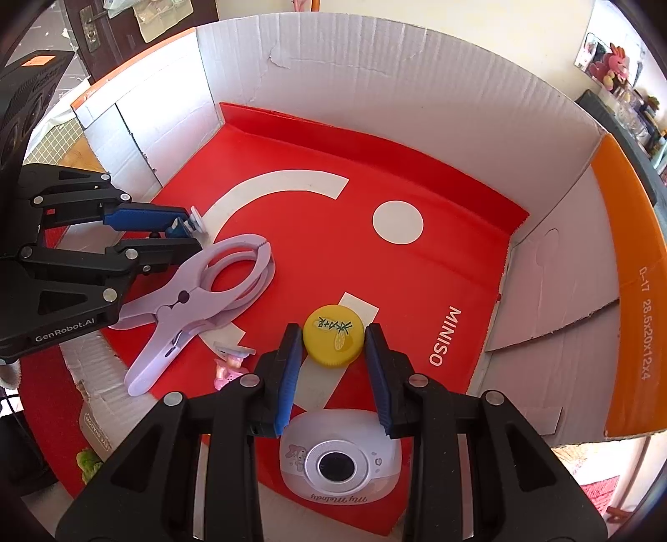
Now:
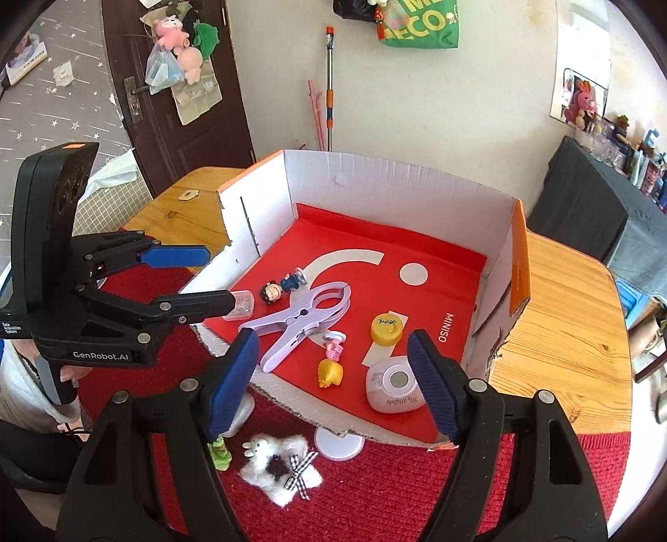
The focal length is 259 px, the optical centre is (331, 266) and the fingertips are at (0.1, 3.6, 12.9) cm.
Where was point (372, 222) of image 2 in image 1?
[334, 126]
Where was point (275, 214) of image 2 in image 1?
[185, 123]
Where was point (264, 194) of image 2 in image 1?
[163, 95]
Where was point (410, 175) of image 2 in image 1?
[405, 45]
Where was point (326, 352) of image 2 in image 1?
[215, 379]
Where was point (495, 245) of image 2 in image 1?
[547, 196]
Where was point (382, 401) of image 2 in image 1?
[305, 492]
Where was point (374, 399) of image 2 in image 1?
[293, 484]
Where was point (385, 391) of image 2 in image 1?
[310, 482]
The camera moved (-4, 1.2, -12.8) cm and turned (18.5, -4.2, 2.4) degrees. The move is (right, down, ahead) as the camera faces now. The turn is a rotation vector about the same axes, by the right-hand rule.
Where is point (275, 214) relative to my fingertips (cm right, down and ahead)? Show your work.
Match in image 1: (185, 123)
Lens distortion: too large to triangulate
Depth ≈ 34.0 cm
Right of the camera ≈ -7.5 cm
Down from the camera ≈ -6.9 cm
From the fingertips = (right, down, depth) - fingertips = (-7.5, -6.9, 34.0) - (0.1, 3.6, 12.9) = (-7.6, -10.5, 21.1) cm
Between the fingers? no
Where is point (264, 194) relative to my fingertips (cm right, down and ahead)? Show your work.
Match in image 1: (163, 95)
Lens distortion: too large to triangulate
Depth ≈ 30.7 cm
Right of the camera ≈ -8.3 cm
Down from the camera ≈ -8.9 cm
From the fingertips = (right, down, depth) - fingertips = (-8.3, -8.9, 30.7) - (0.1, 3.6, 12.9) = (-8.4, -12.5, 17.8) cm
Between the fingers? no
